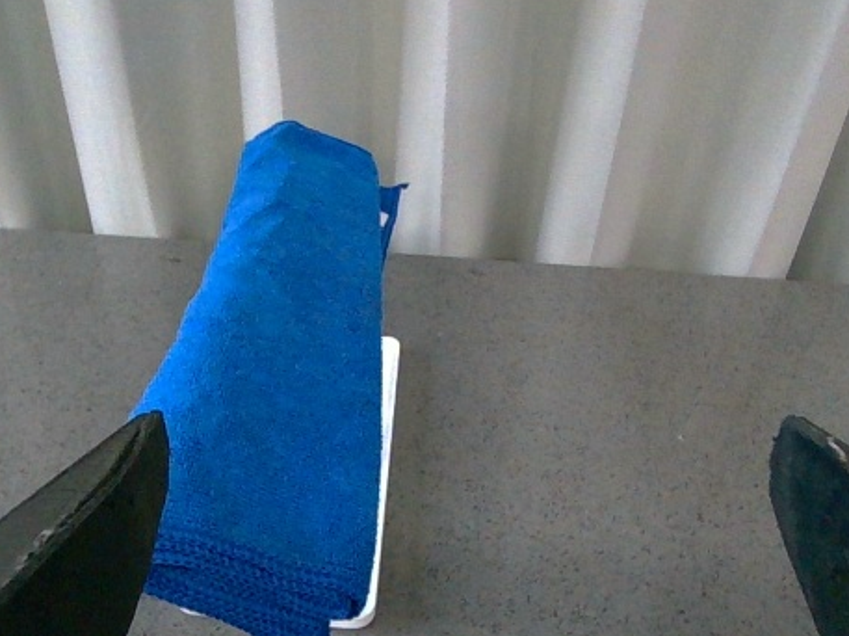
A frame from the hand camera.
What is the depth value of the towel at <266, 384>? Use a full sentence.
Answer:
Judging by eye, the towel at <266, 384> is 0.289 m from the camera.
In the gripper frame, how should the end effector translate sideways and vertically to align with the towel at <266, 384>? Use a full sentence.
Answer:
To center the towel at <266, 384> on the tool axis, the gripper moves 0.059 m left and 0.108 m down.
